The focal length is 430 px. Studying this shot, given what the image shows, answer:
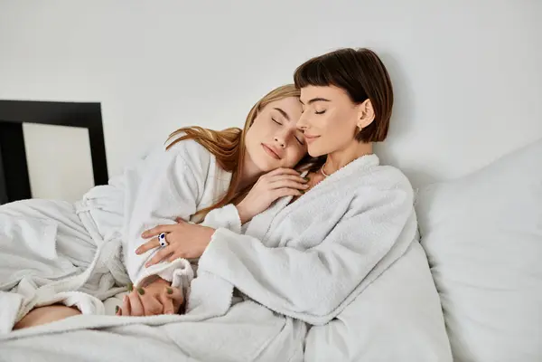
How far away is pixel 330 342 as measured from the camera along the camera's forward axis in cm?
79

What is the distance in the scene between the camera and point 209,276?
886 millimetres

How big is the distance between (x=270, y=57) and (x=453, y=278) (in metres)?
0.74

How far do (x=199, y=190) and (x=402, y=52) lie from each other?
60 centimetres

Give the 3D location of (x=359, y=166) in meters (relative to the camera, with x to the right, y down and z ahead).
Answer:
(0.21, -0.03, 1.01)

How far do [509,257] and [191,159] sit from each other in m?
0.75

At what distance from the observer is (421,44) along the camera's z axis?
3.23 ft

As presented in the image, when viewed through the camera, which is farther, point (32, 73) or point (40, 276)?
point (32, 73)

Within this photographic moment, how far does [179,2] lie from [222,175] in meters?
0.60

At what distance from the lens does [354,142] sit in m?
1.02

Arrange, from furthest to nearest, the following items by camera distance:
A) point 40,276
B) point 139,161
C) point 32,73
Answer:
point 32,73, point 139,161, point 40,276

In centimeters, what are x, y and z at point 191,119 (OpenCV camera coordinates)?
(-26, -20, 139)

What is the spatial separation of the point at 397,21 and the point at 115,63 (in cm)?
104

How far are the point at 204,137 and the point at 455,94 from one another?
630 mm

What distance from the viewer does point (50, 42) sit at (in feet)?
5.83

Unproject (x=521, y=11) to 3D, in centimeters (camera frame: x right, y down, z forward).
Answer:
(51, -34, 88)

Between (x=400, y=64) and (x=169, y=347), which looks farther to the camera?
(x=400, y=64)

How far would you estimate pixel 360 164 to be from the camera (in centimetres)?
101

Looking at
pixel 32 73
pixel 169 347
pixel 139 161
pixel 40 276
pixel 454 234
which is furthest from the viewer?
pixel 32 73

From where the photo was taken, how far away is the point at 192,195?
1113mm

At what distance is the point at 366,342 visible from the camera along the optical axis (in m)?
0.77

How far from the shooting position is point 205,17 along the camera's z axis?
4.32 feet

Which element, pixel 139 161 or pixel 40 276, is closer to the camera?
pixel 40 276
